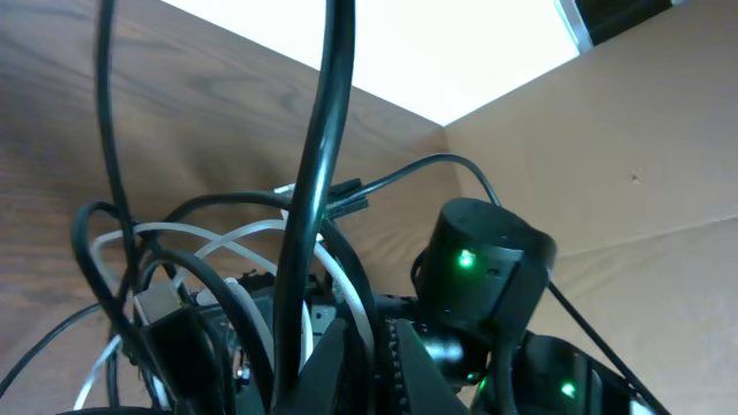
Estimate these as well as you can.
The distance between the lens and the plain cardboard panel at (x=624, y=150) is 750 mm.
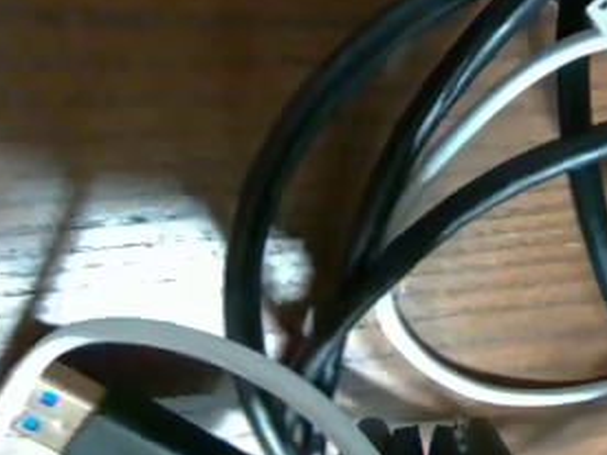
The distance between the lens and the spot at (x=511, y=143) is 109 mm.
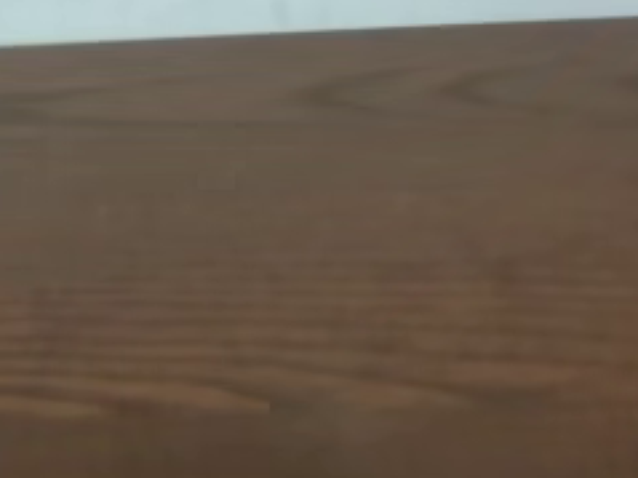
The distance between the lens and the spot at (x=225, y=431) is 325 mm.
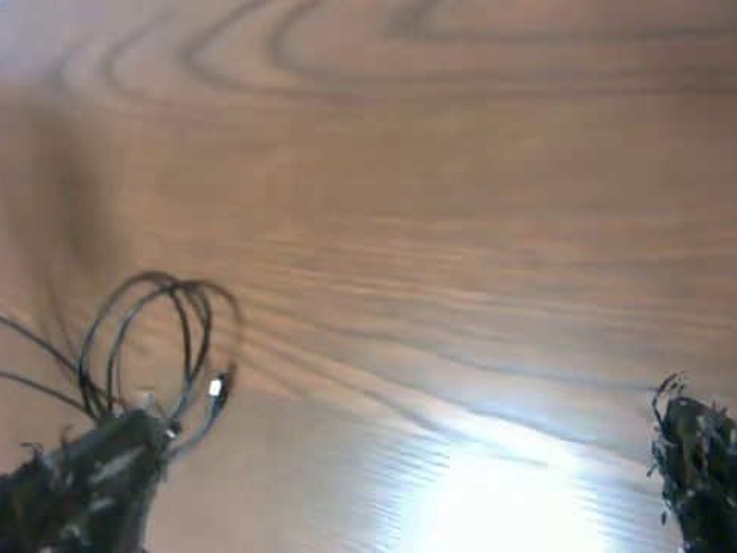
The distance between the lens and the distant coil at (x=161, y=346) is 418 mm.
